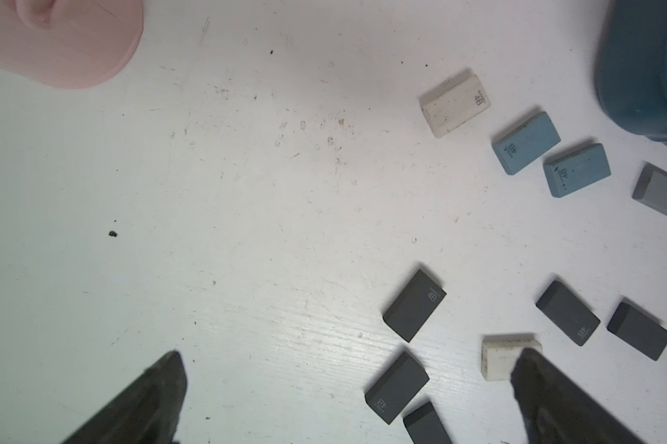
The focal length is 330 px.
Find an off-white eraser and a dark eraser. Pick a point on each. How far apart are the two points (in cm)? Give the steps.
Off-white eraser: at (460, 103), depth ≈ 23.6 cm
Dark eraser: at (411, 310), depth ≈ 24.0 cm
Offset across the image ≈ 14.4 cm
Depth offset = 24.0 − 23.6 = 0.4 cm
Distance = √(offset across the image² + depth offset²) = √(14.4² + 0.4²) = 14.4 cm
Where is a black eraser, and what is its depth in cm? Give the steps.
Location: (559, 303)
Edge pixels: (545, 291), (591, 334)
Size in the image = √((591 − 545)² + (334 − 291)²) = 63 px
Physical size ≈ 4.7 cm
Depth = focal length × physical size / size in the image = 330 × 4.7 / 63 = 24.6 cm
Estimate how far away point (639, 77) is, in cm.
21.0
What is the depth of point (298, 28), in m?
0.232
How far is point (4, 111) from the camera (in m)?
0.214
